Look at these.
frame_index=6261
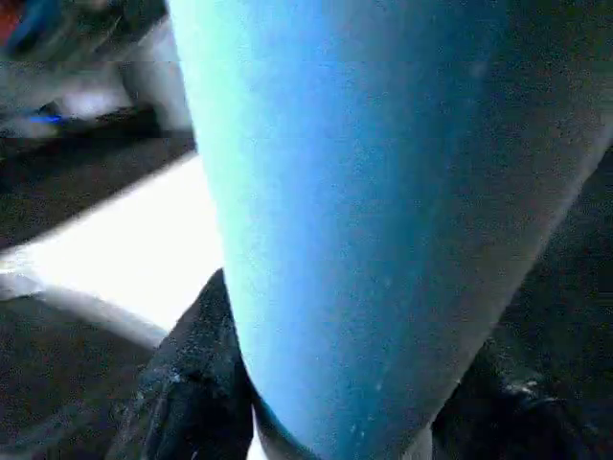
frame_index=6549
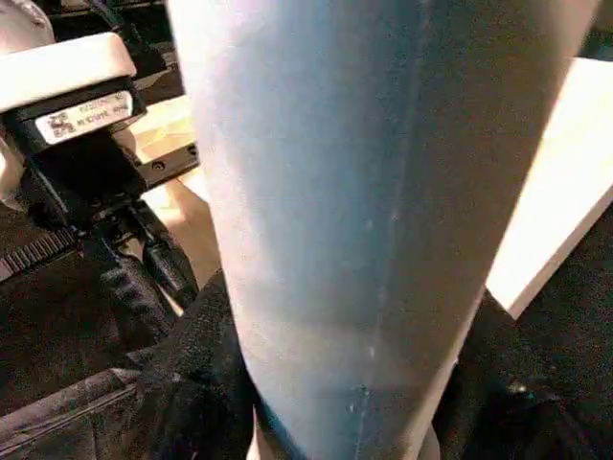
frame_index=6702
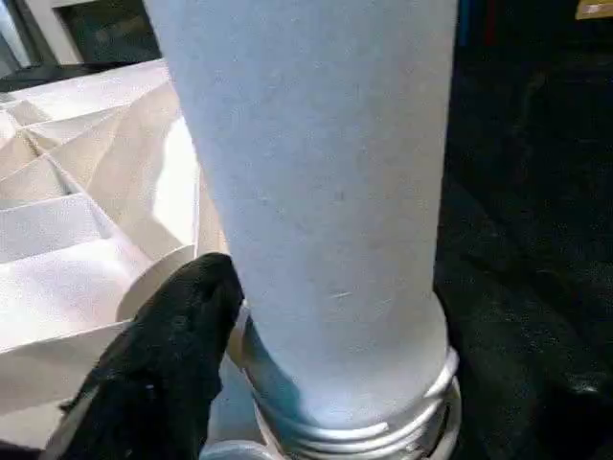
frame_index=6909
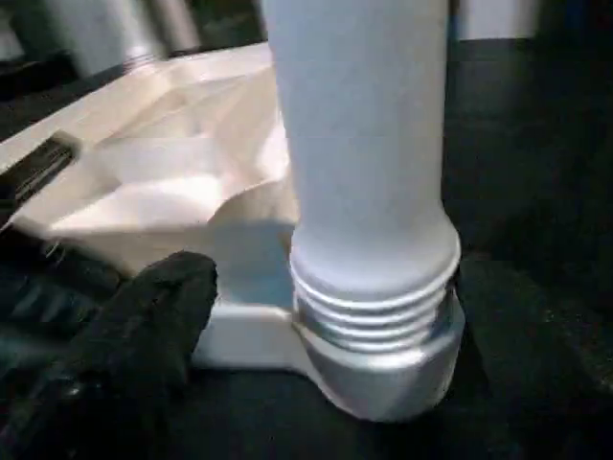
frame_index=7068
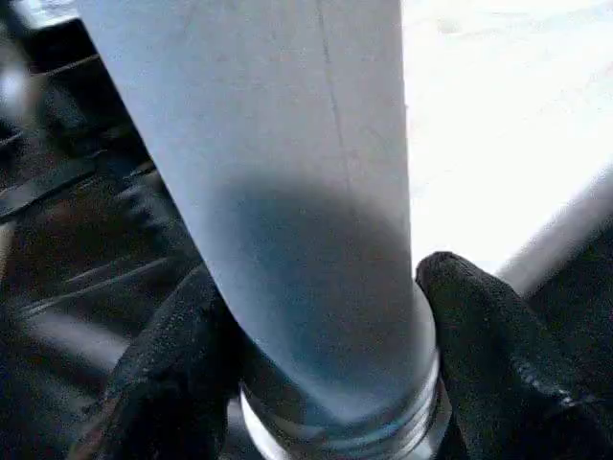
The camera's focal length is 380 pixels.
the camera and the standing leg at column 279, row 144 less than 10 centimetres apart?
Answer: Yes.
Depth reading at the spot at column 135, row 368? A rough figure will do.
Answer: 6 centimetres.
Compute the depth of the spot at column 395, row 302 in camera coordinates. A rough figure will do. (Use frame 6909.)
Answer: 9 centimetres.
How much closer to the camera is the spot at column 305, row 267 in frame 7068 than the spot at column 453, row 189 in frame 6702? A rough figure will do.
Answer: 18 centimetres.
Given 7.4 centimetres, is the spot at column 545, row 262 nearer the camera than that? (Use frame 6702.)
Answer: No.
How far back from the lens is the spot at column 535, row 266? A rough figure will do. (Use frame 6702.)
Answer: 18 centimetres.
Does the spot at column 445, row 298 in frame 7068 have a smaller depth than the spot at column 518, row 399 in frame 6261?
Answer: No.
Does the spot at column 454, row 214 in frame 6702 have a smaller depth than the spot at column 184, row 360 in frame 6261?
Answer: No.
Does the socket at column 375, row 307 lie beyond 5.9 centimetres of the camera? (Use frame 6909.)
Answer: Yes.
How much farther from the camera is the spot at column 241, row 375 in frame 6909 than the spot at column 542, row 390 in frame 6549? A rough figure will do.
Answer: 9 centimetres.
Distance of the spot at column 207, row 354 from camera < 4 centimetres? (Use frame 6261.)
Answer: No.
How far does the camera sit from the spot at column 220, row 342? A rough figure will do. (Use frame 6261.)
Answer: 7 centimetres.
